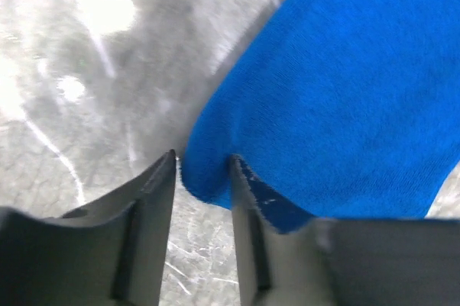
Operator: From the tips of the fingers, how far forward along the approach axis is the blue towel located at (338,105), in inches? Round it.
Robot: For the fingertips to be even with the blue towel located at (338,105), the arm must advance 1 inch.
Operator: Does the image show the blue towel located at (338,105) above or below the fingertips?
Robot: The blue towel located at (338,105) appears above the fingertips in the image.
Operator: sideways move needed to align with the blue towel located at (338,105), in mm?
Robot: Laterally, the blue towel located at (338,105) lies away from the gripper tips by 69 millimetres to the right.
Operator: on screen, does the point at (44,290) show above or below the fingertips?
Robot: In the image, the point at (44,290) is below the fingertips.
